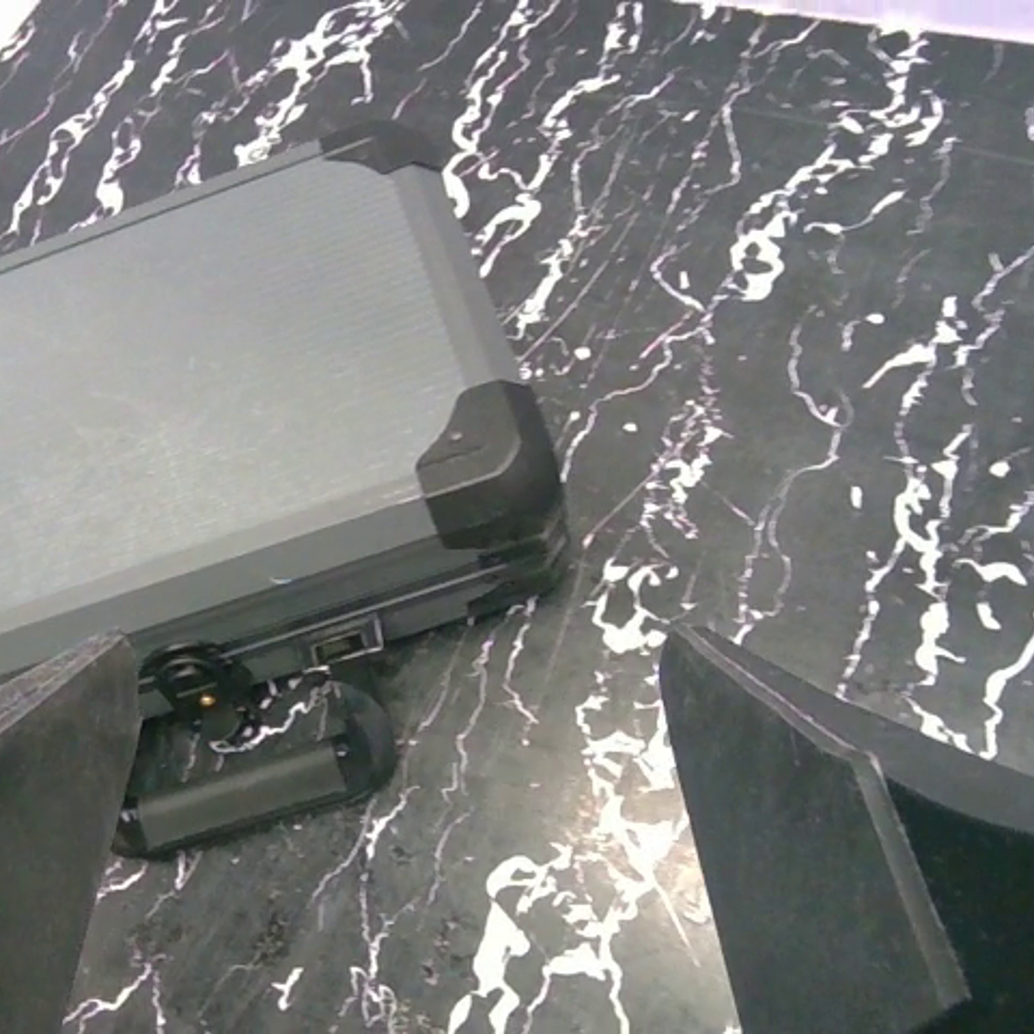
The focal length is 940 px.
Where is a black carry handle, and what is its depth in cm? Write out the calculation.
Location: (326, 774)
Edge pixels: (152, 856), (384, 711)
Size in the image = sqrt((384 - 152)^2 + (856 - 711)^2) = 274 px
Actual size ≈ 11.6 cm
Distance from the camera = focal length * actual size / size in the image = 940 * 11.6 / 274 = 39.8 cm
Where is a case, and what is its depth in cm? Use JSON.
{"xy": [179, 431], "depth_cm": 36.6}
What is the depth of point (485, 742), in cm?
39.1
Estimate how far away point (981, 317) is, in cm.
42.6
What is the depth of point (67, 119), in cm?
63.0
